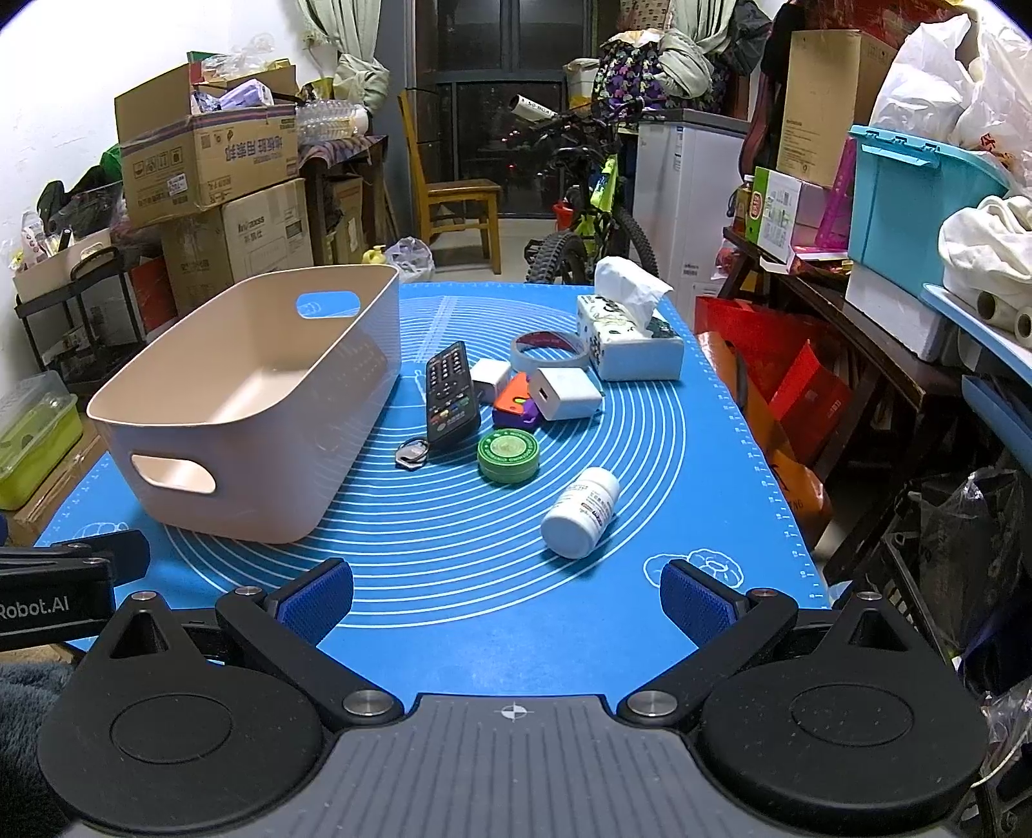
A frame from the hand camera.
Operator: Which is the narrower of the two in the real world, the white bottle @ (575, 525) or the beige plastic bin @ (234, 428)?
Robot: white bottle
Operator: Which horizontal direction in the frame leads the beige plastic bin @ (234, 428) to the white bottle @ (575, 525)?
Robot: right
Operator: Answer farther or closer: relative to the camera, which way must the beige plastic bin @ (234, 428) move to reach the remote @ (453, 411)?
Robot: farther
